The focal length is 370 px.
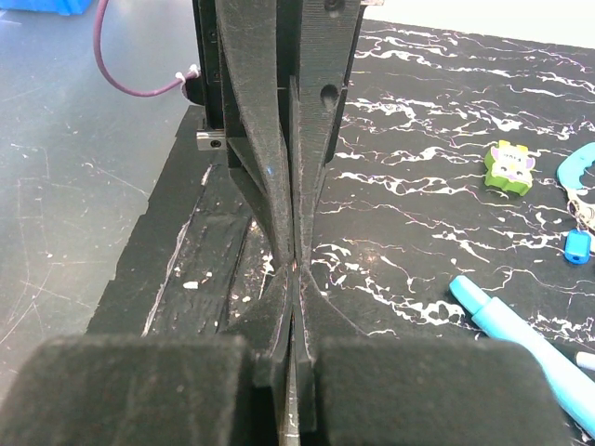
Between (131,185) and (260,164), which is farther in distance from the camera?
(131,185)

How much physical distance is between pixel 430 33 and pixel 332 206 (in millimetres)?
426

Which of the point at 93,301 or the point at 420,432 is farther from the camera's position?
the point at 93,301

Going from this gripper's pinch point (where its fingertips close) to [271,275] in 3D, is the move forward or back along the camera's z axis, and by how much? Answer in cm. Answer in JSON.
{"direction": "forward", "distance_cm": 22.7}

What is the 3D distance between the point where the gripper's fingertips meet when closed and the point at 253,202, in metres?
0.055

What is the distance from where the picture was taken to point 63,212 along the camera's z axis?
404 mm

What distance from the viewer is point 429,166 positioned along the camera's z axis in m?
0.464

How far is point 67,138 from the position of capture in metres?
0.465

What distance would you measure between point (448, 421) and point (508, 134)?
1.870ft

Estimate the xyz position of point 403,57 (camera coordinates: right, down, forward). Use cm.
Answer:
(17.4, -27.8, 59.3)

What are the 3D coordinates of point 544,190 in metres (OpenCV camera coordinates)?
(0.308, -0.045, 0.451)

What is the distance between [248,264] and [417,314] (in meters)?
0.178

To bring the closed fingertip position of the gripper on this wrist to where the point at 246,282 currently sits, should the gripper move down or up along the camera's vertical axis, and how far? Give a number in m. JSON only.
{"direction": "down", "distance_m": 0.037}

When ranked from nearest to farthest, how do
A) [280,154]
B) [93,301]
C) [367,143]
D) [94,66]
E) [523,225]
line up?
[280,154], [93,301], [523,225], [367,143], [94,66]

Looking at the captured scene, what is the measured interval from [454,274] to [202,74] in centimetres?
32.3

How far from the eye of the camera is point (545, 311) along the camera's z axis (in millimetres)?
364

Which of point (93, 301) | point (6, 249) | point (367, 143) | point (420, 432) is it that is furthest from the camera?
point (367, 143)

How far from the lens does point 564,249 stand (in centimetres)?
40.5

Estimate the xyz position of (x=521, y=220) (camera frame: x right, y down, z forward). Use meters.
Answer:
(0.262, -0.007, 0.424)

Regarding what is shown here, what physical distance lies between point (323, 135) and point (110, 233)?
32.5cm

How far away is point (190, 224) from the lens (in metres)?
0.403

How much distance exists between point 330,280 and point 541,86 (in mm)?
485

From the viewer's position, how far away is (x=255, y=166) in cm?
17.1

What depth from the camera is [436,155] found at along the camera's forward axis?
475mm

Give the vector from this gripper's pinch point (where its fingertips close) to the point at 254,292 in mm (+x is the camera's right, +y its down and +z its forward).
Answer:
(-43, 46, 219)

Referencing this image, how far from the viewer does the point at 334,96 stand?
15.0cm

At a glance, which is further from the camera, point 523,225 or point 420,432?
point 523,225
